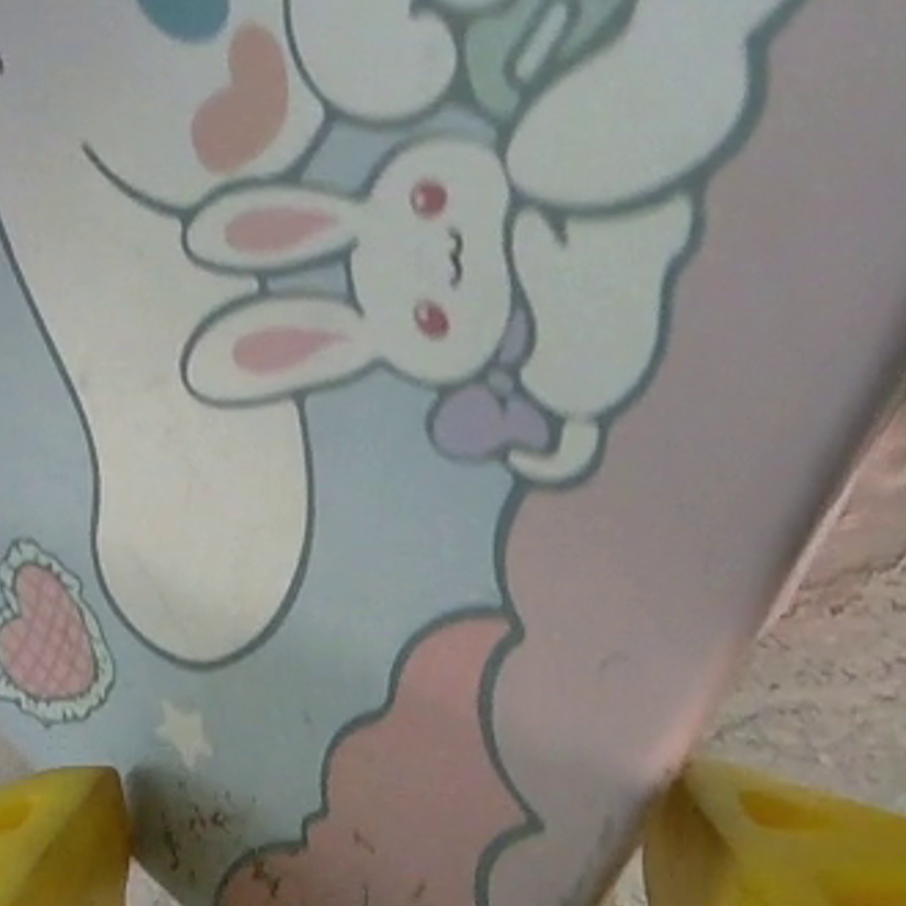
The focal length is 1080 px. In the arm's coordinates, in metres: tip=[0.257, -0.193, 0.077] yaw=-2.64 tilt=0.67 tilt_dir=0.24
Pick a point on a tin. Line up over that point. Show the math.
Tin: pixel (297, 171)
Where the gripper would land: (380, 824)
Gap right in the picture: about 0.002 m
Gap up in the picture: about 0.056 m
Picture right, in the arm's axes = (cos(yaw), sin(yaw)) = (cos(-2.64), sin(-2.64)) = (-0.877, -0.481)
Picture up, in the arm's axes = (-sin(yaw), cos(yaw)) = (0.481, -0.877)
Move = gap right * picture right + gap up * picture up = 0.002 * (-0.877, -0.481) + 0.056 * (0.481, -0.877) = (0.025, -0.050) m
New position = tip + move = (0.257, -0.193) + (0.025, -0.050) = (0.282, -0.243) m
Length of the move = sqrt(0.025^2 + (-0.050)^2) = 0.056 m
Lined up before the move (within 0.02 m)? 0.056 >= 0.02, so no
